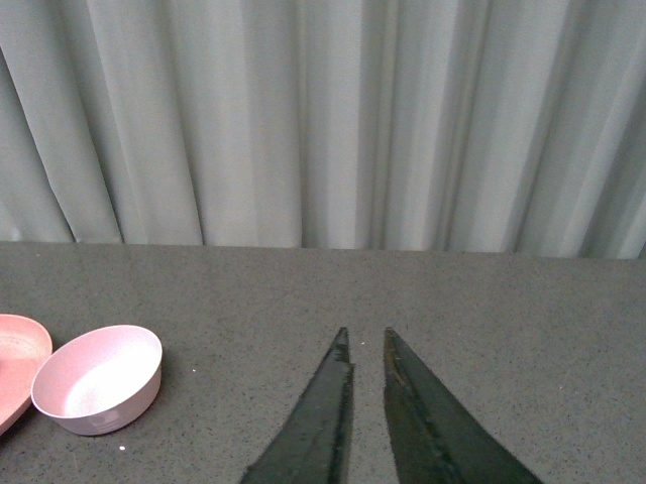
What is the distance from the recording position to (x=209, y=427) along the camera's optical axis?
15.90 inches

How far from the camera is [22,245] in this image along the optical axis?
2.367 ft

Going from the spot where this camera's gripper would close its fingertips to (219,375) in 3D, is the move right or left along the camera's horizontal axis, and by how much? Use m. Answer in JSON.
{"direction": "left", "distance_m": 0.127}

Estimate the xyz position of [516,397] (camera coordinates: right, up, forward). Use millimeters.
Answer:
(210, -165, 436)

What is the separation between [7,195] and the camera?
66.8cm

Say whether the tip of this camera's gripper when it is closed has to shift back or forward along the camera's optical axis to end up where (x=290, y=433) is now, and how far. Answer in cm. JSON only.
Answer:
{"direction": "back", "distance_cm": 3.4}

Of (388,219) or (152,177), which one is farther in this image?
(388,219)

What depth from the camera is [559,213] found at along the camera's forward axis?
68.9 centimetres

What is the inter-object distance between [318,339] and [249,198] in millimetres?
277

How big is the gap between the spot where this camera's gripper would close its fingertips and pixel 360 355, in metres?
0.403

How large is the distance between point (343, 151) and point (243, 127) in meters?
0.155

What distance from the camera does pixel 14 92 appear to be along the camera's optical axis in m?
0.581

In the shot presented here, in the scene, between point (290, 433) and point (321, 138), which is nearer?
point (290, 433)

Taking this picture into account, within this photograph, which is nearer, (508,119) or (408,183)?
(508,119)

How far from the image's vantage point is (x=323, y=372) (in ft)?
0.267

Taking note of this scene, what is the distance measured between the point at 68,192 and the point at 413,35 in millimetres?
585

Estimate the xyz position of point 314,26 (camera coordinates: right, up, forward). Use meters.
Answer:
(-0.013, 0.300, 0.544)

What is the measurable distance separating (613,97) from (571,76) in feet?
0.213

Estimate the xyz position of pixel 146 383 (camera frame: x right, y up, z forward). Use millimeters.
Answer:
(-175, -135, 395)

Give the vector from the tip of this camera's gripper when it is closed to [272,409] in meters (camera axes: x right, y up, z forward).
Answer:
(-0.062, -0.149, 0.321)

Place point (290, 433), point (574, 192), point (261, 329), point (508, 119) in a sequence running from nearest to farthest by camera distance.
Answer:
point (290, 433), point (261, 329), point (508, 119), point (574, 192)

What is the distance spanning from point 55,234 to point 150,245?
17.4 centimetres

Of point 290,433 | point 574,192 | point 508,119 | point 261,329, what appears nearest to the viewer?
point 290,433

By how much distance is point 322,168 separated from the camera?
656 millimetres

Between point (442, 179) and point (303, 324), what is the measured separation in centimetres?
33.1

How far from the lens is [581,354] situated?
1.612 ft

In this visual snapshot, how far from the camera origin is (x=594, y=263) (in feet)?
2.213
